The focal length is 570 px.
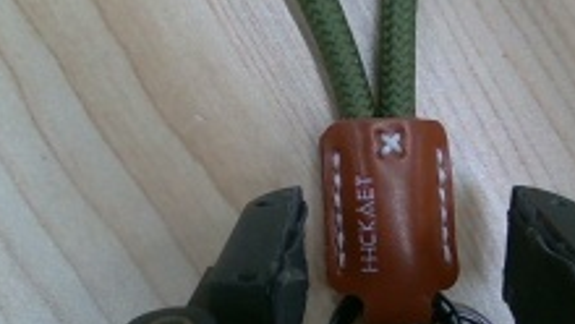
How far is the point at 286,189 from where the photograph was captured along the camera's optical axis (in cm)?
11.3

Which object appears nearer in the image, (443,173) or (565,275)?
(565,275)

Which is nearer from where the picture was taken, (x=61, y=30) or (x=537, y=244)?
(x=537, y=244)

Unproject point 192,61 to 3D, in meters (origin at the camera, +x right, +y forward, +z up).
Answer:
(-0.018, 0.116, 0.019)

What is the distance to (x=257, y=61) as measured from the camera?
0.116 m

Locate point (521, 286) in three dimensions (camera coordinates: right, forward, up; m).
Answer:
(0.036, 0.083, -0.019)

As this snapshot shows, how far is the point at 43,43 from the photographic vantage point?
11.7 cm

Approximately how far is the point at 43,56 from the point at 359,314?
79 mm

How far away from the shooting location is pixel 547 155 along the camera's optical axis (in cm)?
11.4

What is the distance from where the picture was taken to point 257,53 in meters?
0.116

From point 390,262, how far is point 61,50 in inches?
2.94

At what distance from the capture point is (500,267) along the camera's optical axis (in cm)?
11.4

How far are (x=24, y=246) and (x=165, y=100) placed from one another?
0.039 m

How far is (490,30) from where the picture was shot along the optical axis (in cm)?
11.5

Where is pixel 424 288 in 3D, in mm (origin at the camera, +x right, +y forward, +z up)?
(26, 104, -24)

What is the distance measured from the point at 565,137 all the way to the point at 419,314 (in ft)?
0.161

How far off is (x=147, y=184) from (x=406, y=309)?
0.183 ft

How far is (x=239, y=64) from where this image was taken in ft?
0.381

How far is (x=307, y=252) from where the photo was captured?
10.3 cm

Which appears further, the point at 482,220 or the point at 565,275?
the point at 482,220

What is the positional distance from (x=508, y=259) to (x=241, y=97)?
60 mm
